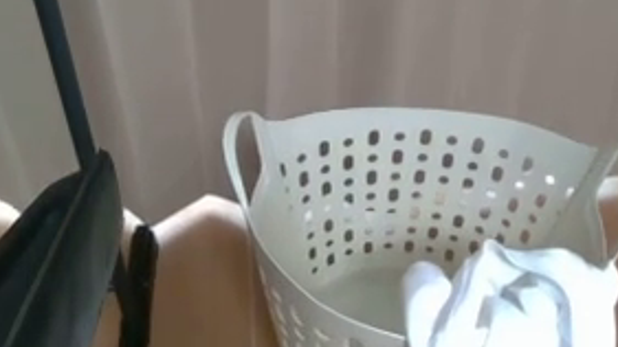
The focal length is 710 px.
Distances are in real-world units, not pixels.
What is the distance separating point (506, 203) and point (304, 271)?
298 millimetres

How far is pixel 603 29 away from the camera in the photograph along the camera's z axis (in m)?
1.072

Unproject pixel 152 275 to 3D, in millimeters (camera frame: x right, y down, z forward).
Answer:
(-249, 163, 1123)

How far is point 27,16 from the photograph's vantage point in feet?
3.252

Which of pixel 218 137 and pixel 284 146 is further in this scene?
pixel 218 137

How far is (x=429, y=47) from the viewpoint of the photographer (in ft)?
3.446

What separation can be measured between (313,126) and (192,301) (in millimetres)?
375

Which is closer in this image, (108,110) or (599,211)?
(599,211)

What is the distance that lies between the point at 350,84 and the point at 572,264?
508 millimetres

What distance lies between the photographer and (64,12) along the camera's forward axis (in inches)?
38.34

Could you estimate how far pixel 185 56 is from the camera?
1.047m

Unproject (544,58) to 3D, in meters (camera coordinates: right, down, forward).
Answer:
(0.357, -0.175, 1.090)

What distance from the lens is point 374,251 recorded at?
108.4 centimetres

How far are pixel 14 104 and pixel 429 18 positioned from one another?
0.617 metres

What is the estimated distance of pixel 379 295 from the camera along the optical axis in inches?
41.82

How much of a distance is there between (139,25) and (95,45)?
67mm

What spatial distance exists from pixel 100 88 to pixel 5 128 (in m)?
0.163

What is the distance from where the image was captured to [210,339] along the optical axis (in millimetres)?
1050

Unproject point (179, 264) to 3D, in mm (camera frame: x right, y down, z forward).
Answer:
(-216, 152, 1169)

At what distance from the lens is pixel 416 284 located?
0.701m

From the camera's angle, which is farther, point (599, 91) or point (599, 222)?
point (599, 91)
